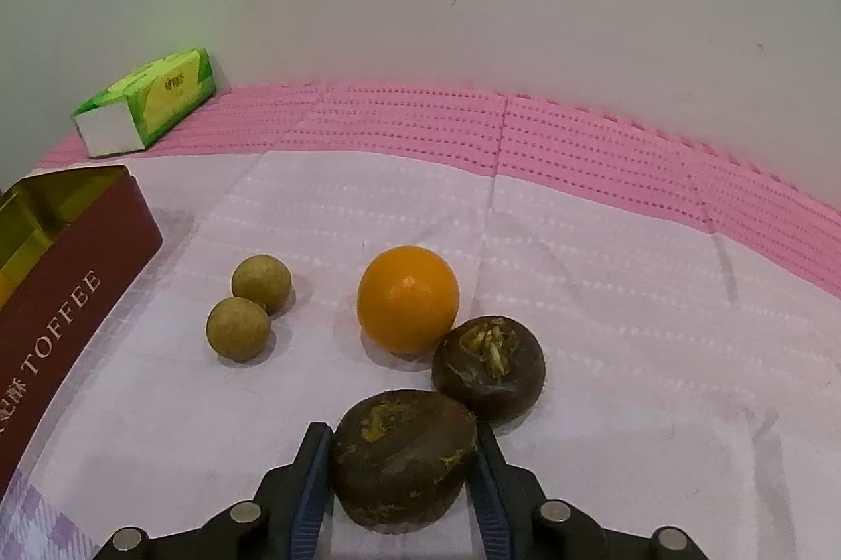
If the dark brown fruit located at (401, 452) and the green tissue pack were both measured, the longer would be the green tissue pack.
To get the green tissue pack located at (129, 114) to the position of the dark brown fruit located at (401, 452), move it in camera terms 9.4 inches to the right, 8.7 inches down and 6.8 inches back.
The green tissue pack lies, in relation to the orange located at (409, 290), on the left side of it in the image.
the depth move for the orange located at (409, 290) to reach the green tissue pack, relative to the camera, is farther
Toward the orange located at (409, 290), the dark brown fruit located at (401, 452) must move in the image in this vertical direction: up.
